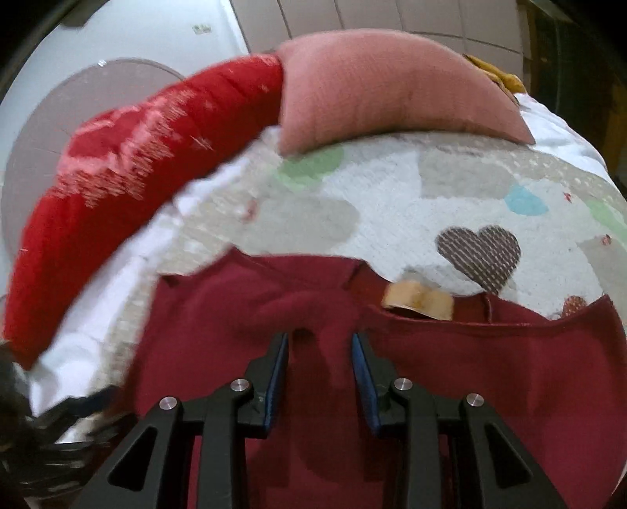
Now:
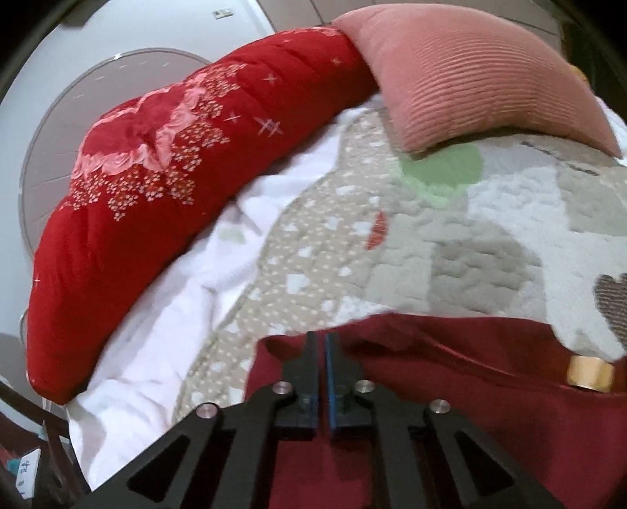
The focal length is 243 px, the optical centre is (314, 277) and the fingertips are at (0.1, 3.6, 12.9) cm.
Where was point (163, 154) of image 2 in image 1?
[126, 162]
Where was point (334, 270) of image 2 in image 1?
[215, 237]
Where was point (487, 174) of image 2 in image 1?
[344, 164]
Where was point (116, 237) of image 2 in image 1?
[87, 221]
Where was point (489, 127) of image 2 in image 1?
[364, 130]
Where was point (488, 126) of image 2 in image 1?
[361, 129]
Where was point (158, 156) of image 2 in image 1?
[123, 163]
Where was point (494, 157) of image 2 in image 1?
[356, 151]
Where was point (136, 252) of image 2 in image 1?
[100, 232]
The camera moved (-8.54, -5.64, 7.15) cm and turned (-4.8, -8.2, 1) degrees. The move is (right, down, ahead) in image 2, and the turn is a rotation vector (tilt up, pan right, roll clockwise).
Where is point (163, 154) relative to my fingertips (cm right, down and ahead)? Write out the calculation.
Same point in image 1: (126, 162)
Lens distortion: too large to triangulate
Depth ≈ 20.3 cm
Right of the camera ≈ -16.8 cm
Down from the camera ≈ -13.6 cm
From the fingertips = (right, down, depth) - fingertips = (-16.8, -13.6, 20.3) - (0.1, 3.6, 12.9) = (-16.9, -17.2, 7.4) cm
Between the fingers? no
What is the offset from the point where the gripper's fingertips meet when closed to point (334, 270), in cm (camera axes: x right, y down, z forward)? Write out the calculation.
Same point in image 1: (215, 237)
Lens distortion: too large to triangulate
Depth ≈ 17.6 cm
Right of the camera = (x - centre x) × depth / focal length = (334 - 314) × 17.6 / 243 = 1.4 cm
Down from the camera = (y - centre y) × depth / focal length = (270 - 277) × 17.6 / 243 = -0.5 cm
From the fingertips = (right, down, depth) - fingertips = (1.4, -0.5, 17.6) - (0.1, 3.6, 12.9) = (1.3, -4.1, 4.7) cm
Between the fingers? no
